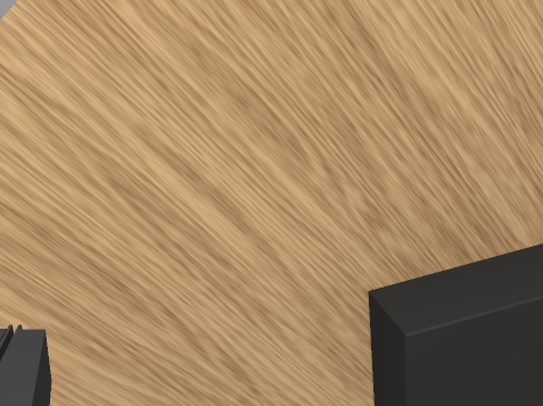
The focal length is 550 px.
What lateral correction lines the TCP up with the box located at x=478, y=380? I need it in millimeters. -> Right: 145mm.
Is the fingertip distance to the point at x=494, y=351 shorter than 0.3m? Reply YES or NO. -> YES.
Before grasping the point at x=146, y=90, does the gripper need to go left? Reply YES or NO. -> NO.
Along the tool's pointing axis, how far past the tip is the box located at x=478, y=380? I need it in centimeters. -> Around 9.0cm.
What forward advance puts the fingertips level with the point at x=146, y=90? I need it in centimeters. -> Around 9.9cm.
